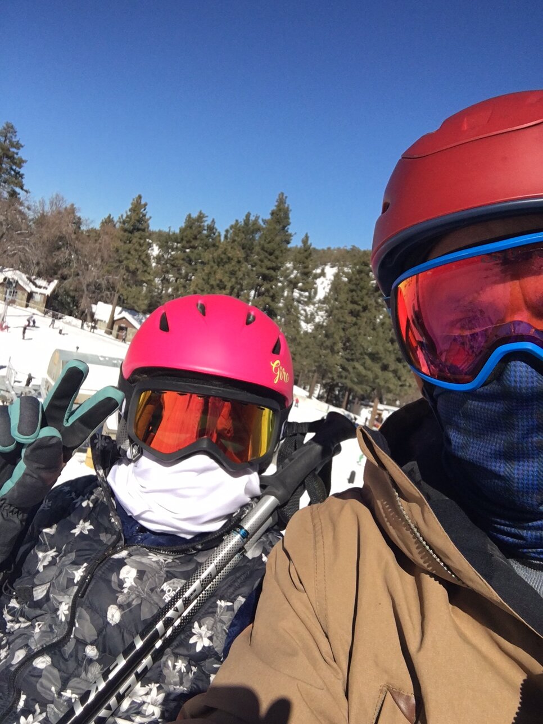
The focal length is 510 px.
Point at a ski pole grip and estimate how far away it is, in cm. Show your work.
Position in the image: (309, 457)
Opposite edges: (266, 494), (347, 419)
Size in the image = √((347 - 266)² + (494 - 419)²) = 110 px
Physical size ≈ 13.3 cm
Distance from the camera = focal length × physical size / size in the image = 510 × 13.3 / 110 = 61.7 cm
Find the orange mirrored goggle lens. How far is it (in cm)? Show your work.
Position in the image: (202, 422)
Opposite edges: (135, 414), (273, 433)
Size in the image = √((273 - 135)² + (433 - 414)²) = 139 px
Physical size ≈ 16.7 cm
Distance from the camera = focal length × physical size / size in the image = 510 × 16.7 / 139 = 61.3 cm
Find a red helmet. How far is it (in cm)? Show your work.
Position in the image: (211, 356)
Opposite edges: (129, 347), (291, 365)
Size in the image = √((291 - 129)² + (365 - 347)²) = 163 px
Physical size ≈ 20.4 cm
Distance from the camera = focal length × physical size / size in the image = 510 × 20.4 / 163 = 63.8 cm
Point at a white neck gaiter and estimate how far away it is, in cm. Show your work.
Position in the image: (181, 493)
Opposite edges: (113, 490), (258, 494)
Size in the image = √((258 - 113)² + (494 - 490)²) = 145 px
Physical size ≈ 16.1 cm
Distance from the camera = focal length × physical size / size in the image = 510 × 16.1 / 145 = 56.6 cm
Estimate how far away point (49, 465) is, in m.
0.546
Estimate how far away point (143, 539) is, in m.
0.564
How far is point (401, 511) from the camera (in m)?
0.380
